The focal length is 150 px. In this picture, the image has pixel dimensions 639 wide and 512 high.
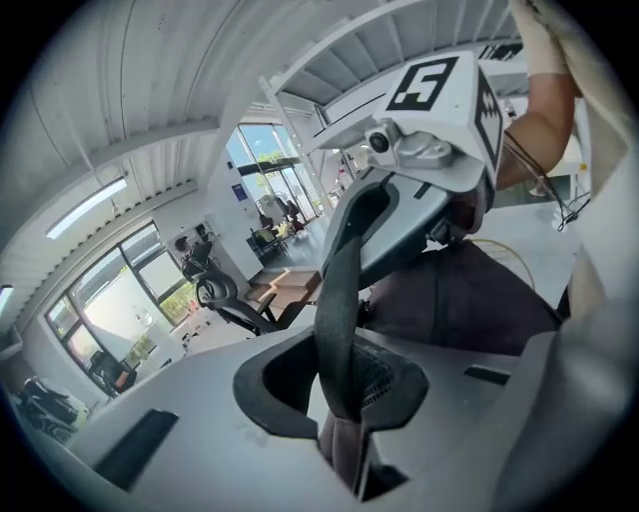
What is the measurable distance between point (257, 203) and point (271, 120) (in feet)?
12.47

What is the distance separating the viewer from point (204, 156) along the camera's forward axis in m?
1.94

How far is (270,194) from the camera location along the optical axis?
4.28 meters

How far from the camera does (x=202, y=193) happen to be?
274.8cm

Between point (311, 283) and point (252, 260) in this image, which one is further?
point (252, 260)

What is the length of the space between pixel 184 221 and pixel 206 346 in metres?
2.49

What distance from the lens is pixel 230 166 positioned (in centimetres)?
328.2

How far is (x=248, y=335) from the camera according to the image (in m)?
1.98

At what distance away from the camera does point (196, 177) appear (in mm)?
2480

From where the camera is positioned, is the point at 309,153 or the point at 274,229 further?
the point at 274,229

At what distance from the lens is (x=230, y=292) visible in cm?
57.5

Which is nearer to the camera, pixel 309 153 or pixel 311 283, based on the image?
pixel 309 153

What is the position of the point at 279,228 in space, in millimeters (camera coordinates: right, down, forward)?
(-1270, -747, 4242)

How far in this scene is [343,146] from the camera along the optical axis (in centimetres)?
103.8

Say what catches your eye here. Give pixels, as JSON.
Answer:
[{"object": "smooth black strap", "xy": [337, 299]}]

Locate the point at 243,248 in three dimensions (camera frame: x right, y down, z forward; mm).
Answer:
(-1827, -131, 3218)

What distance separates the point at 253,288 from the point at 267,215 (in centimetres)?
205.9

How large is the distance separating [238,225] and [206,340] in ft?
8.46
